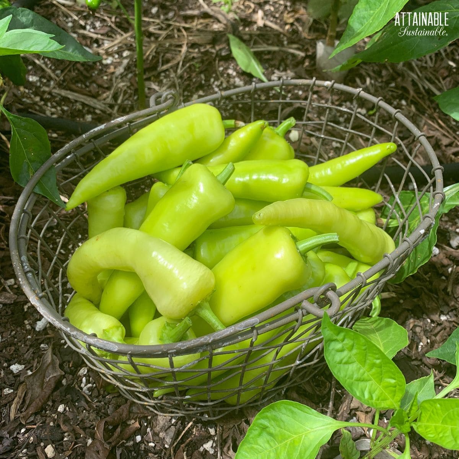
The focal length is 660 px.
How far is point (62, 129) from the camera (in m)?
0.697
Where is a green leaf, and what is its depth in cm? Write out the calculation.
Location: (362, 367)
Edges: (321, 320), (399, 406)
Apparent size = sqrt((399 - 321)^2 + (406 - 320)^2) = 116 px
True size ≈ 8.0 cm
Distance = focal length * true size / apparent size = 660 * 8.0 / 116 = 45.5 cm
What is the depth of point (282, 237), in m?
0.492
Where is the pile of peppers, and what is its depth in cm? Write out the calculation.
Location: (215, 243)
Edges: (69, 319), (394, 149)
Apparent size = sqrt((394 - 69)^2 + (319 - 149)^2) = 367 px
True size ≈ 29.5 cm
Distance = focal length * true size / apparent size = 660 * 29.5 / 367 = 53.1 cm
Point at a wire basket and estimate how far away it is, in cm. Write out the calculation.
Location: (273, 330)
Edges: (64, 336), (430, 147)
Apparent size = sqrt((430 - 64)^2 + (336 - 147)^2) = 412 px
True size ≈ 33.9 cm
Distance = focal length * true size / apparent size = 660 * 33.9 / 412 = 54.3 cm
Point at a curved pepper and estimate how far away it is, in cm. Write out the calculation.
Location: (172, 225)
Edges: (103, 310), (230, 163)
Apparent size = sqrt((230 - 103)^2 + (310 - 163)^2) = 194 px
True size ≈ 15.4 cm
Distance = focal length * true size / apparent size = 660 * 15.4 / 194 = 52.4 cm
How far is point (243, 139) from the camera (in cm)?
58.9
